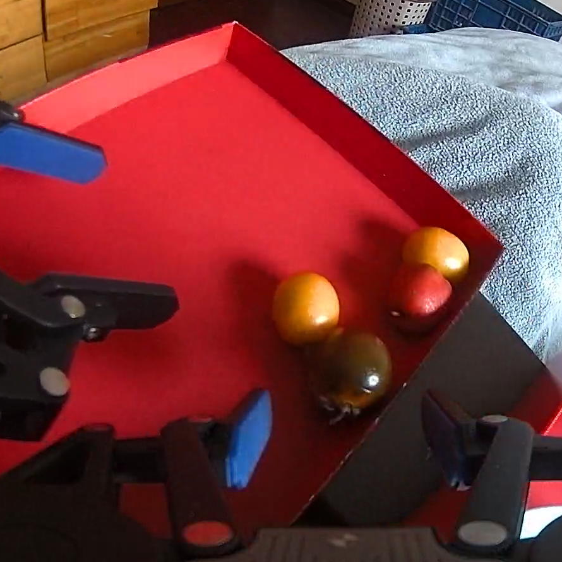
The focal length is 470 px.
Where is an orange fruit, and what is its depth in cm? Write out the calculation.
Pixel: (305, 302)
Edges: (299, 273), (312, 342)
Size in the image = sqrt((312 - 299)^2 + (342 - 273)^2) = 70 px
Real size: about 3.2 cm
Depth = focal length * real size / size in the image = 470 * 3.2 / 70 = 21.5 cm
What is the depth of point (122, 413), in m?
0.174
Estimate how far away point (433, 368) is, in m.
0.248
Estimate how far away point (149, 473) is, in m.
0.084
